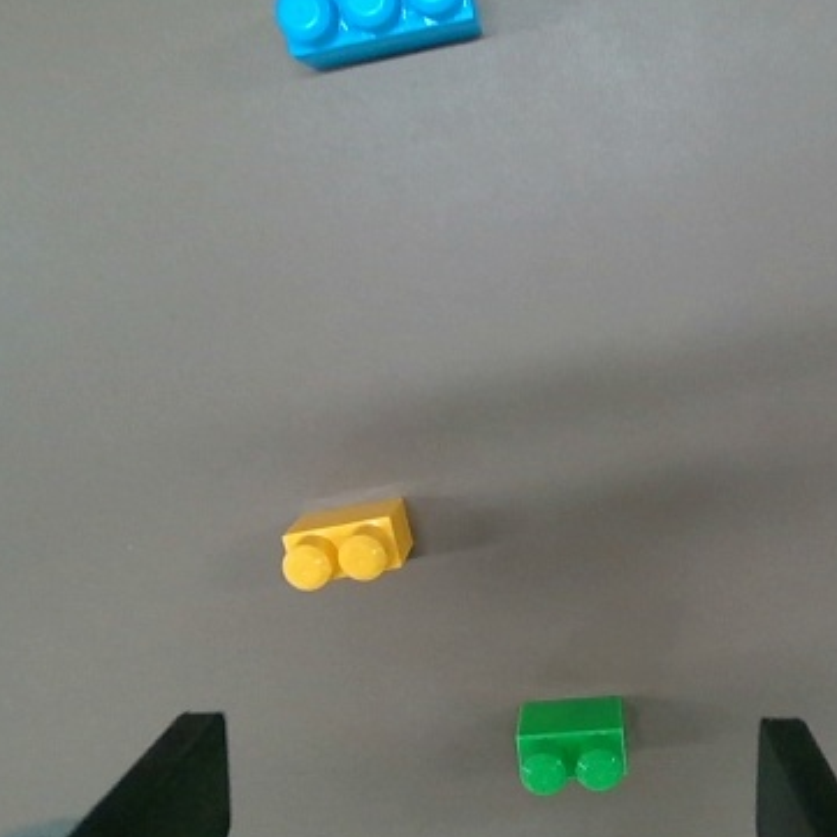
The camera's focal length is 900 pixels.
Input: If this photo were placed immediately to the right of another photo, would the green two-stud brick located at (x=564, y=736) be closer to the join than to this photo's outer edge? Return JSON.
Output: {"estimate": "no"}
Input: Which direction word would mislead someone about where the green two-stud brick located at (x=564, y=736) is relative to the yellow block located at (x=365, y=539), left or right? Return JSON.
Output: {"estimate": "left"}
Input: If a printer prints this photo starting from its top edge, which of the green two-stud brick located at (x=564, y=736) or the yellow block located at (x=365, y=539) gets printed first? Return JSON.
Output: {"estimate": "the yellow block"}
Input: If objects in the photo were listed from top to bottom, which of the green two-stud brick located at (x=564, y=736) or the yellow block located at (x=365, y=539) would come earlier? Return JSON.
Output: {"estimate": "the yellow block"}
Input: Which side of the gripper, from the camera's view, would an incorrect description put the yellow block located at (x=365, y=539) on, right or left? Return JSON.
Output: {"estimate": "right"}
